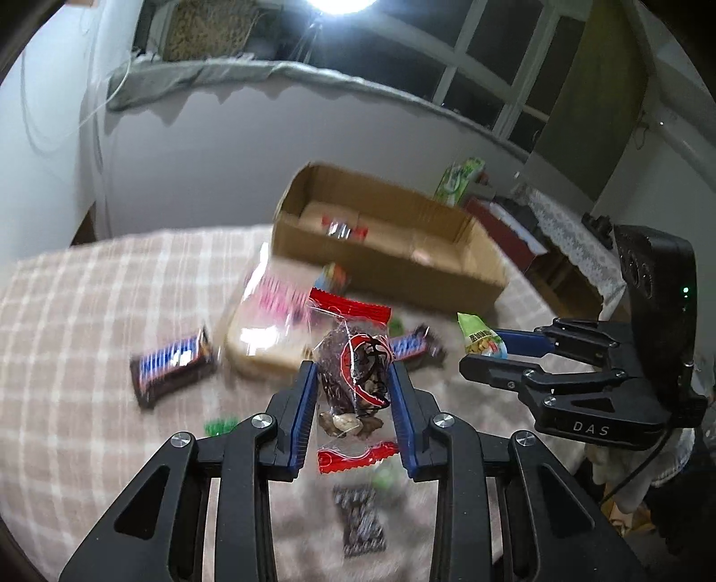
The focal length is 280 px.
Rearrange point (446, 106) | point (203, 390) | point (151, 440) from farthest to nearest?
point (446, 106) → point (203, 390) → point (151, 440)

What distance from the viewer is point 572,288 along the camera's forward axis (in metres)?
1.213

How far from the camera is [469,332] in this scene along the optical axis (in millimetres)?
169

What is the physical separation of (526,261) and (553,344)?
28.10 inches

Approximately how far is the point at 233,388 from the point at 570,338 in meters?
0.249

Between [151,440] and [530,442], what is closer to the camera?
[530,442]

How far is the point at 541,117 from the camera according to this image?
1.350m

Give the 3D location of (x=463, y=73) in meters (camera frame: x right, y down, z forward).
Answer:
(0.706, -1.426, 1.212)

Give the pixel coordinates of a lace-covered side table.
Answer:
[568,237]

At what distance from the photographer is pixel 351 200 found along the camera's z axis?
1.241 feet

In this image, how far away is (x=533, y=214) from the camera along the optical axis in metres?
1.005

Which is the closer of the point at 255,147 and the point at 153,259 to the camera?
the point at 153,259

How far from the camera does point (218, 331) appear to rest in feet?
0.682

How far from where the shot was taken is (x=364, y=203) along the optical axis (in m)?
0.381

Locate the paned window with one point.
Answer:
(483, 85)

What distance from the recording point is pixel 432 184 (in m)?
0.905

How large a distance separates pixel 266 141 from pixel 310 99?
0.152 meters

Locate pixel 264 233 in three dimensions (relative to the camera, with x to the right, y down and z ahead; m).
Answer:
(-0.106, -0.077, 0.312)

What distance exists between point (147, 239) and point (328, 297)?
9.94 inches

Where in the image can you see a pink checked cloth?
(90, 313)
